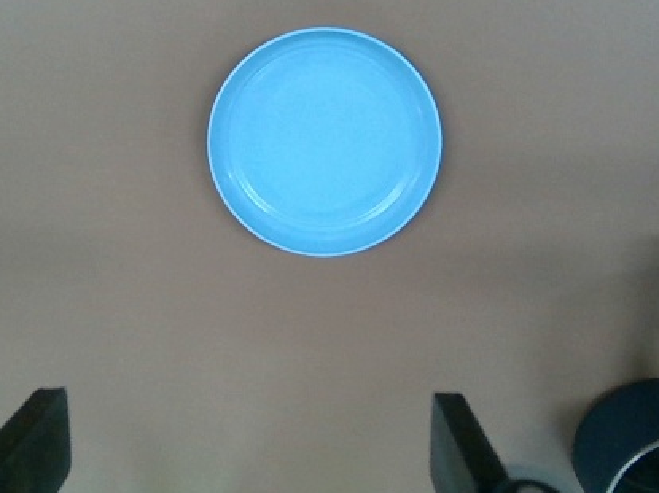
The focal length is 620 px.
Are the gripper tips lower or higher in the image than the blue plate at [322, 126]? The gripper tips are lower in the image.
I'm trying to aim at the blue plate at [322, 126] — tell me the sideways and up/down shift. In the wrist camera view, aligning the jaws with the blue plate at [322, 126] takes a move of 0.036 meters right and 0.066 meters up.
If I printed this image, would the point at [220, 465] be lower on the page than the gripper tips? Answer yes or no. Yes.
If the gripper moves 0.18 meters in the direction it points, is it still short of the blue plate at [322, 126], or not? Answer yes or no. Yes
